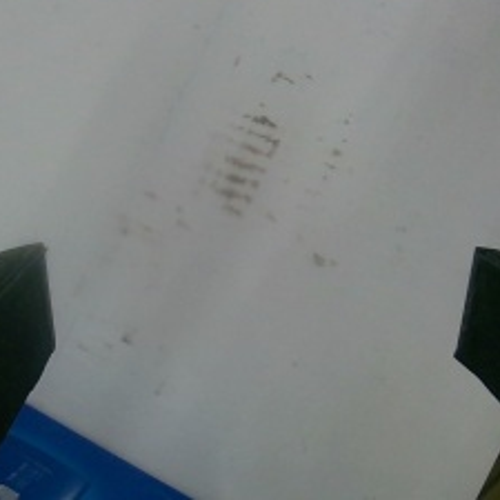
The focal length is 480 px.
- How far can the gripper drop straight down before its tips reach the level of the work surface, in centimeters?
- 22.3 centimetres
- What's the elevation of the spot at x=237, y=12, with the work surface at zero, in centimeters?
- 0.0 centimetres
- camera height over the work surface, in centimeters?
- 33.6 centimetres
